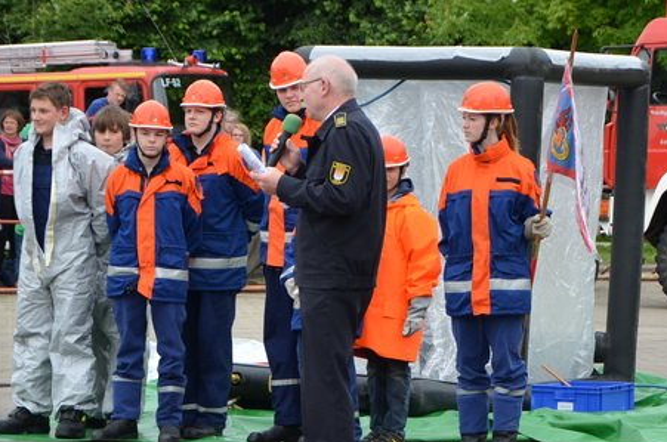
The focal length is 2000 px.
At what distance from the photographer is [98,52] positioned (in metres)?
28.8

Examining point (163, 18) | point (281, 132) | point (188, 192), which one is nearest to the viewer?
point (281, 132)

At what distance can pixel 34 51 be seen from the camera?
94.5 ft

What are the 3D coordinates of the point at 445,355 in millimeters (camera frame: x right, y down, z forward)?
(731, 877, 13034)

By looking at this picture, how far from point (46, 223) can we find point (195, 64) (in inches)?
668

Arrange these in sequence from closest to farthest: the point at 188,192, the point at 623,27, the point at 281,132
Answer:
the point at 281,132
the point at 188,192
the point at 623,27

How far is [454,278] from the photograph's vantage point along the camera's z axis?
412 inches

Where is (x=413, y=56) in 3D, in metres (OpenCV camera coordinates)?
(0.50, -1.04, 12.66)

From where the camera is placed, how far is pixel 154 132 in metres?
11.1

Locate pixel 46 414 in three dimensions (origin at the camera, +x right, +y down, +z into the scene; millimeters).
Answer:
(-1663, 1126, 11762)

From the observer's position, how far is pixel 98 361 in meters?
11.7

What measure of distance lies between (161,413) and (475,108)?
2.57 meters

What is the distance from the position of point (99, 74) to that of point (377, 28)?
13.0 m

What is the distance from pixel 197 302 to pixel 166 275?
40 cm

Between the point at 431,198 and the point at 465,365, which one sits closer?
the point at 465,365

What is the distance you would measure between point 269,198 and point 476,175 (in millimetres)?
1480

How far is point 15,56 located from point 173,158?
721 inches

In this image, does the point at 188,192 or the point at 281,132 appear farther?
the point at 188,192

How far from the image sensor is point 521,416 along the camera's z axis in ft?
37.8

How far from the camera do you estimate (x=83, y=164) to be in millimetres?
11494

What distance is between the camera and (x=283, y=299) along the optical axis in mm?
11405

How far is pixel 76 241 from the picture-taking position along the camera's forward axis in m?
11.5

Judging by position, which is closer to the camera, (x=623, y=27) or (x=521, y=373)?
(x=521, y=373)
